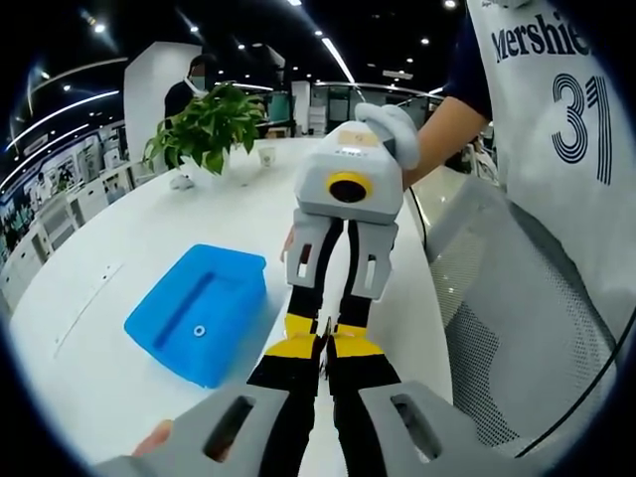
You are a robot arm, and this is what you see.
the point at (464,246)-to-point at (261,198) depth gap	10 in
real distance the point at (261,198) to the point at (378,176)	18 in
the point at (254,121) distance from the point at (333,102)	242 in
camera-to-point at (367,166) distance	4 in
the point at (378,176) vs the point at (254,121) farther	the point at (254,121)
range to the point at (333,102)	211 in
